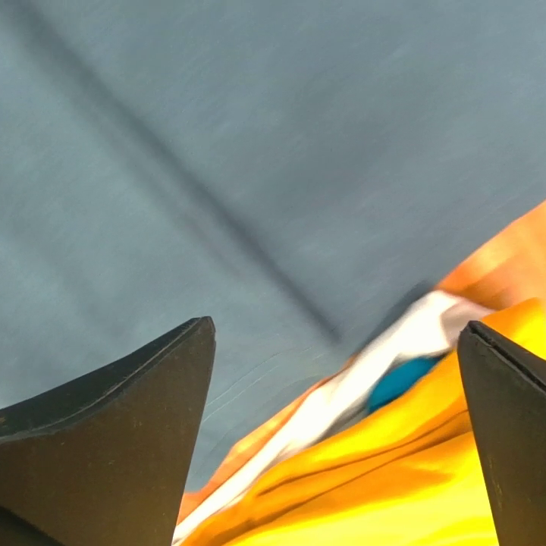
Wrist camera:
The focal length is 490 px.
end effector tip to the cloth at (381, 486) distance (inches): 5
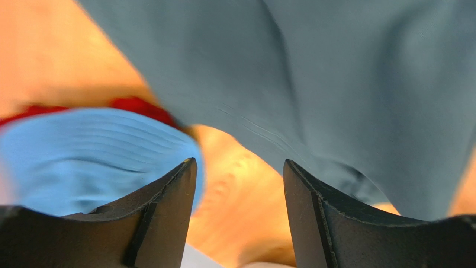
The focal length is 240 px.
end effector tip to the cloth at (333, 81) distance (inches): 4
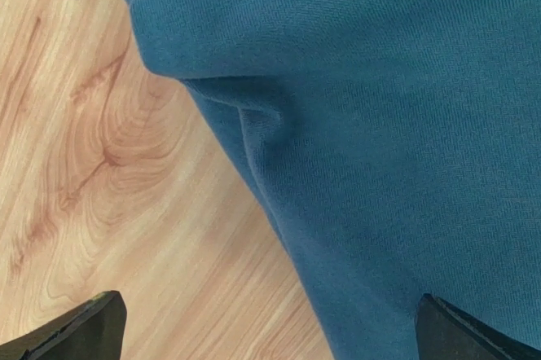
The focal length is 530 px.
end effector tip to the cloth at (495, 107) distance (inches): 3
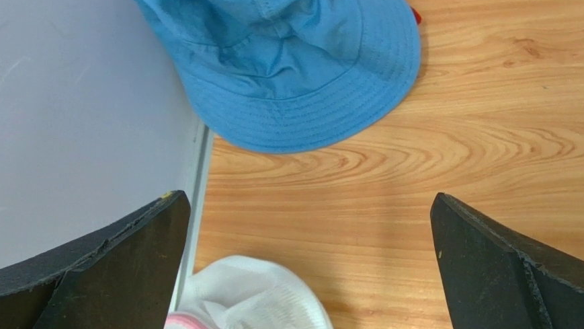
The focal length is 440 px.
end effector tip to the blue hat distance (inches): 9
